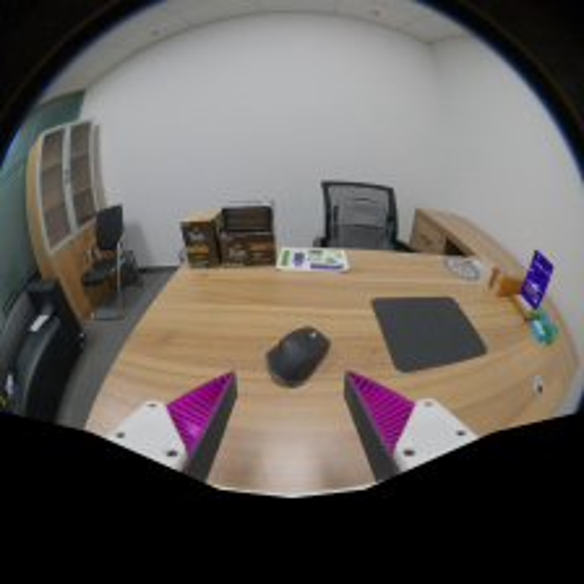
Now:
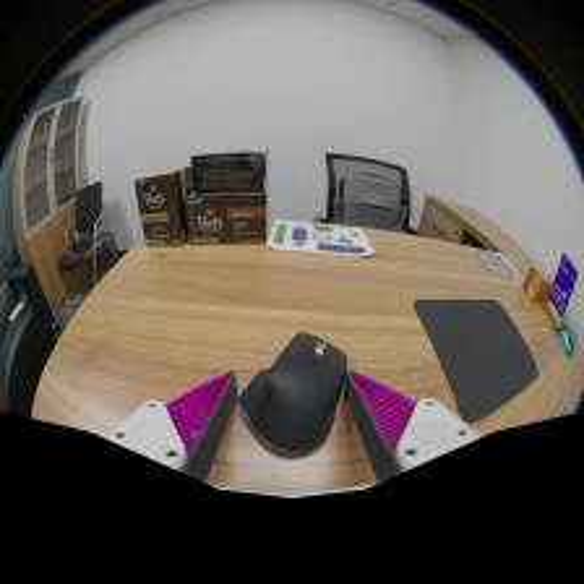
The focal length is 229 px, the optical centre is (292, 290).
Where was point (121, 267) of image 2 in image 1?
[174, 283]
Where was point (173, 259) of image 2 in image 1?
[213, 278]
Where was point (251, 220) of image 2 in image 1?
[265, 251]
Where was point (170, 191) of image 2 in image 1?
[208, 232]
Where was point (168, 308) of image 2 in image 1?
[217, 308]
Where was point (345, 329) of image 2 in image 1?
[323, 316]
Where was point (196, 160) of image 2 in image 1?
[225, 210]
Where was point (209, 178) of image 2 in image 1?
[235, 223]
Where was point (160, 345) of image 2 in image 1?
[216, 328]
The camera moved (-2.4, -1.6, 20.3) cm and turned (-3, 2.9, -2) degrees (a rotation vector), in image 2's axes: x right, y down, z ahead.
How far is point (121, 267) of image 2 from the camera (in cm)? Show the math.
Same point in image 1: (174, 283)
Lens distortion: too large to triangulate
Estimated depth ≈ 33.7 cm
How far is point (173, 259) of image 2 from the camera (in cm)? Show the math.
Same point in image 1: (213, 278)
Lens distortion: too large to triangulate
Estimated depth ≈ 36.3 cm
